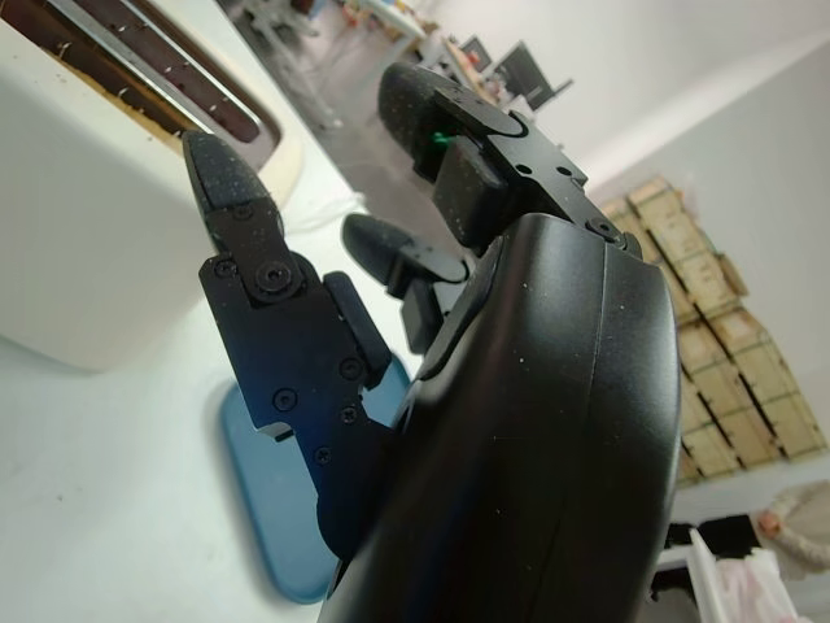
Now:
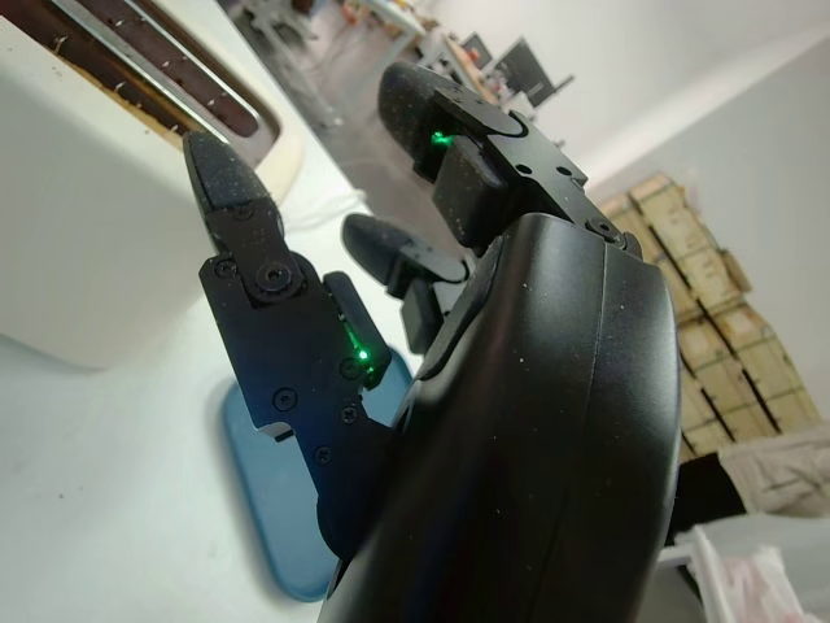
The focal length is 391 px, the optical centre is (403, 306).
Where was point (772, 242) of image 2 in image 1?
[769, 246]
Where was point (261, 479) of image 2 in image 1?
[259, 481]
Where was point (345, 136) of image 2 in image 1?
[345, 138]
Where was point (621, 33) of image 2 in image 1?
[620, 37]
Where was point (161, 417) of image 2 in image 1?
[160, 419]
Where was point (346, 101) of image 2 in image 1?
[346, 103]
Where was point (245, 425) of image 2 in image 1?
[244, 426]
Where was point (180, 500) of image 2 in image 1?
[178, 502]
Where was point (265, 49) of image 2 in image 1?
[265, 51]
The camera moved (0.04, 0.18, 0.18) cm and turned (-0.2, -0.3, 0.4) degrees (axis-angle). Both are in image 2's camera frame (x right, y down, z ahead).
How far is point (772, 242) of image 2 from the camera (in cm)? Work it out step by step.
In image 1: (769, 246)
Lens distortion: small
Without the rotation = (769, 246) rotated by (0.2, 0.3, -0.4) degrees = (773, 242)
Disparity in x = 773 - 772 = 1 px, too small to triangulate
Depth by eye ≈ 279.6 cm
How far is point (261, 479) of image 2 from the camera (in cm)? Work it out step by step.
In image 1: (259, 481)
Lens distortion: small
Without the rotation = (259, 481) rotated by (0.2, 0.3, -0.4) degrees = (263, 480)
Disparity in x = 263 - 261 = 2 px, too small to triangulate
Depth by eye ≈ 26.9 cm
